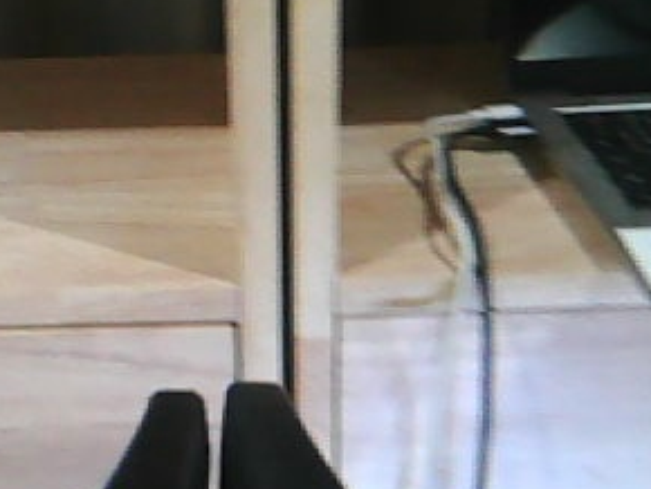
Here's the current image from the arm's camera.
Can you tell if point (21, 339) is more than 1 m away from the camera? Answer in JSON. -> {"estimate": false}
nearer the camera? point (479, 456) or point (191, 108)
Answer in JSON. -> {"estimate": "point (479, 456)"}
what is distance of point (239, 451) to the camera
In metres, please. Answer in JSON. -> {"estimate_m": 0.101}
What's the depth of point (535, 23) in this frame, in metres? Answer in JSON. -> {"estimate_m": 0.632}
